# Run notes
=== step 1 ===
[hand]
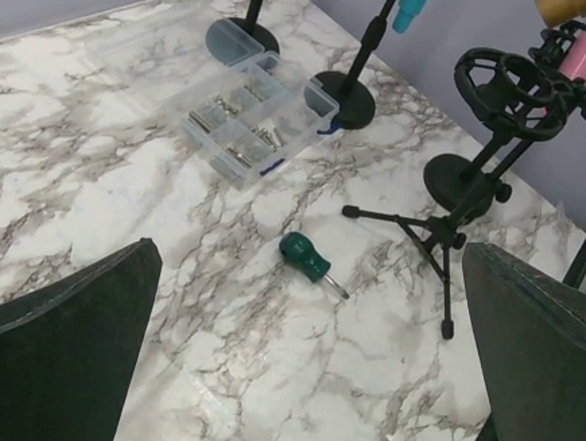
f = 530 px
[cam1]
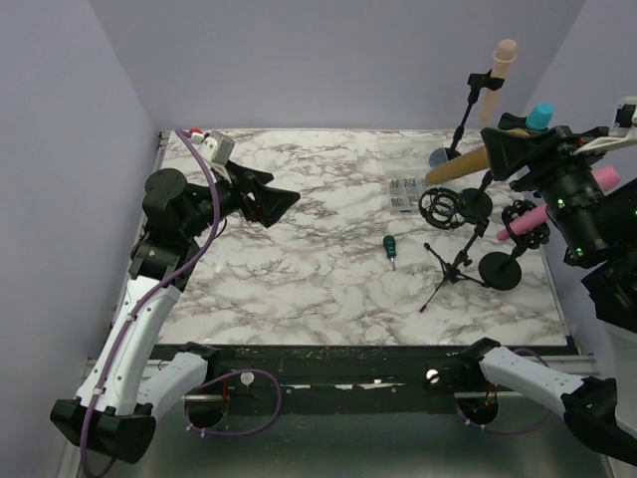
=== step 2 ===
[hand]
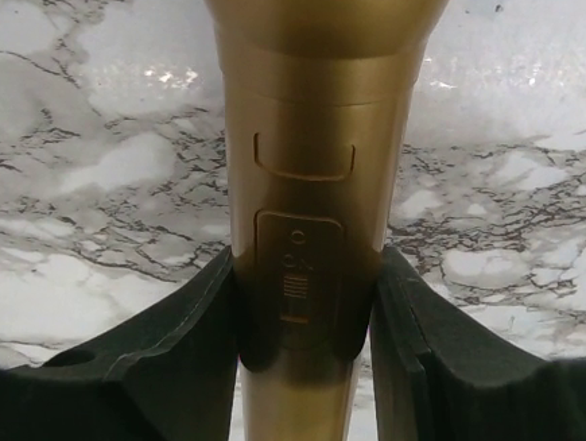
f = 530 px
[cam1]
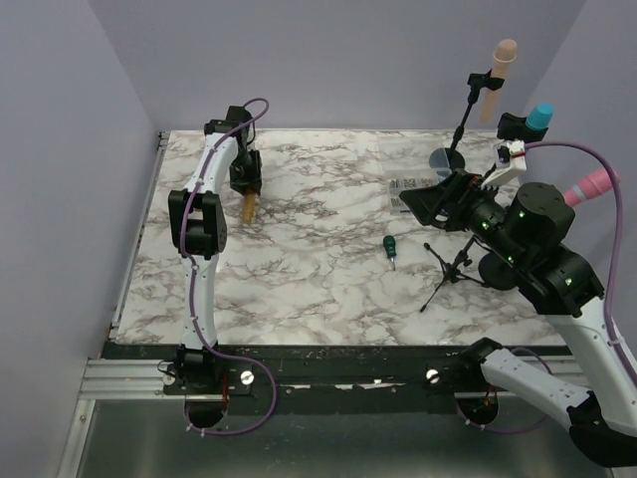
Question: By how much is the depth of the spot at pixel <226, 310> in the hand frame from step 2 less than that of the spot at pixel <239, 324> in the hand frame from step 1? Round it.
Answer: 17 in

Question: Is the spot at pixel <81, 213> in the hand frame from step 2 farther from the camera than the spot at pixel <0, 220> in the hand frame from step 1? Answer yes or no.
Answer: no

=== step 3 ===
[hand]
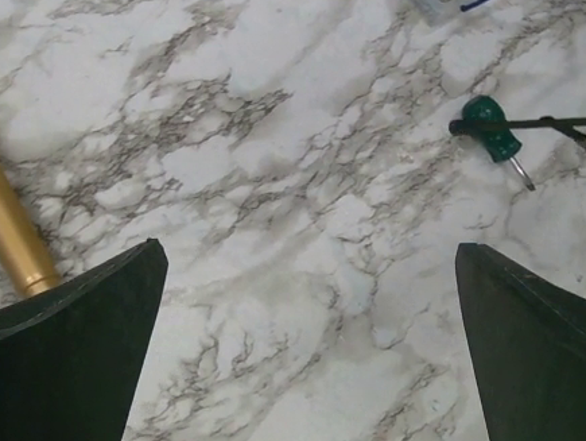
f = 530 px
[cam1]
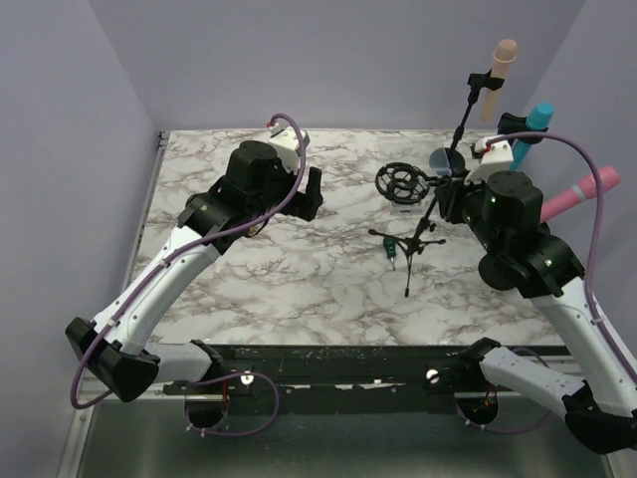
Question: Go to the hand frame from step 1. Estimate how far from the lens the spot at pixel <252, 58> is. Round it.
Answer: 29 in

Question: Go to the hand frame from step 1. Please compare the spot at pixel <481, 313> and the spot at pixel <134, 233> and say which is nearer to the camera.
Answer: the spot at pixel <481, 313>

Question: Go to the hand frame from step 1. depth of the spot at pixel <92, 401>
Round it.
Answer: 5 in

